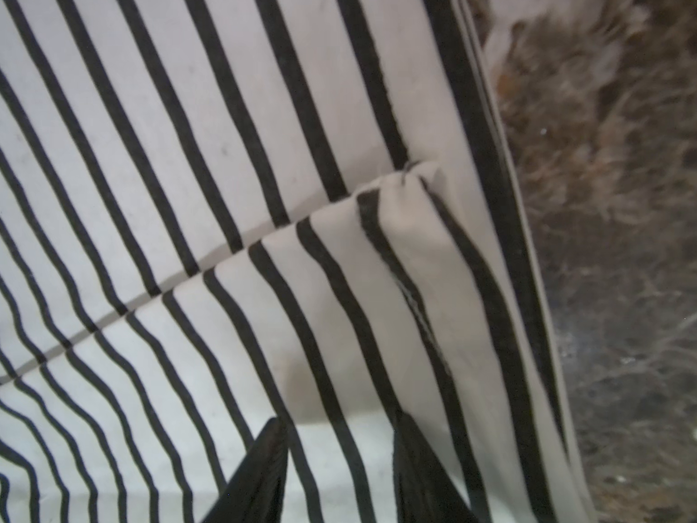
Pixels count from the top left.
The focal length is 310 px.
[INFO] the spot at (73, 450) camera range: 13.0 cm.
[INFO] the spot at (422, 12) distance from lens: 6.8 cm.
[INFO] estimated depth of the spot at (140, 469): 12.7 cm.
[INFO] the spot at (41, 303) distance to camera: 11.4 cm.
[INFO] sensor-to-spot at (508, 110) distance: 7.0 cm.
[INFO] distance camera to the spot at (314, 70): 7.7 cm.
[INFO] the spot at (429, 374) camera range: 9.3 cm.
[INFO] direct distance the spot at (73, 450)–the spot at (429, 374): 15.6 cm.
